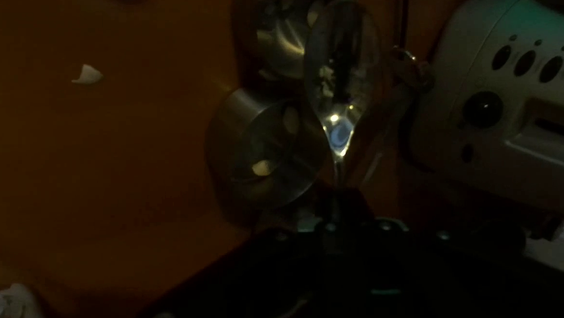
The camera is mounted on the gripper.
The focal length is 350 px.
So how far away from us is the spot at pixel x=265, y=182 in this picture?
9.4in.
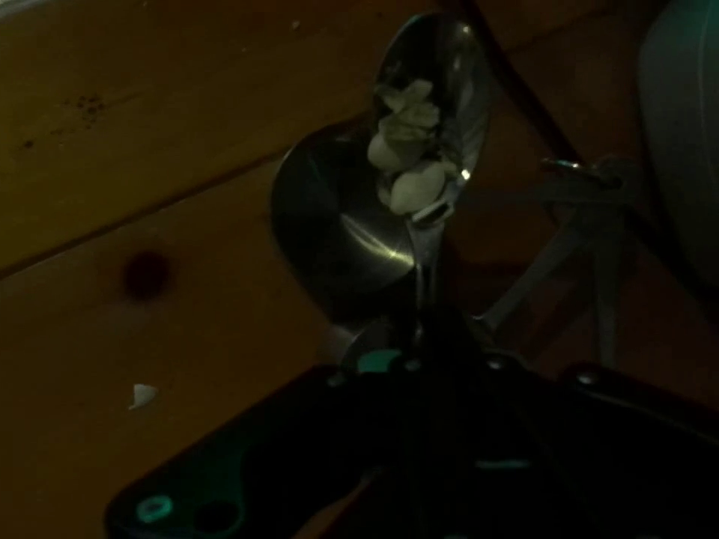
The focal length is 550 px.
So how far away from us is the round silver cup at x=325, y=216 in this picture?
8.0in.
